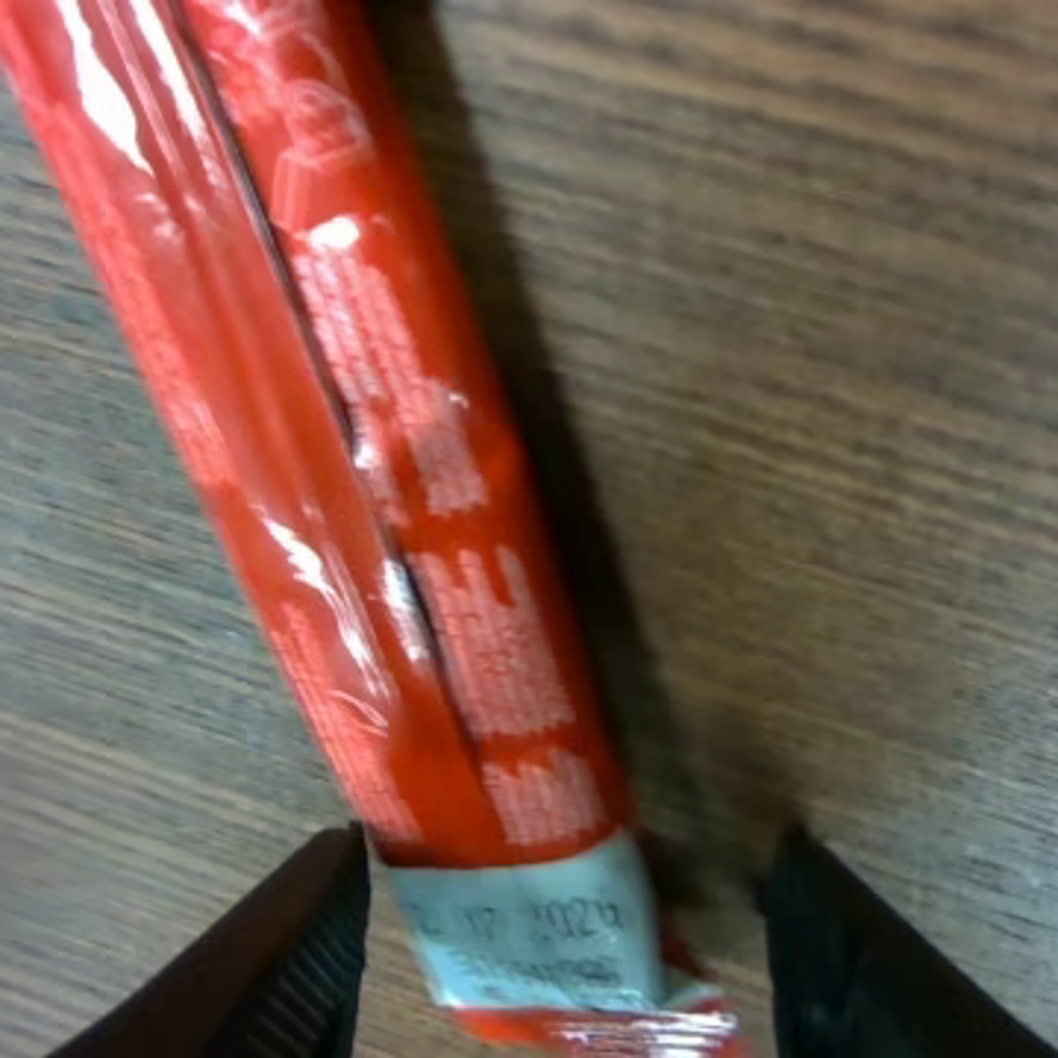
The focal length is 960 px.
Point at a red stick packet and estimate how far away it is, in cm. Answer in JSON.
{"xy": [213, 119], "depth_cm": 6.8}
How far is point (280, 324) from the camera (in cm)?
7.3
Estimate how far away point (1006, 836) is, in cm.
8.8
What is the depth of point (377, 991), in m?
0.12
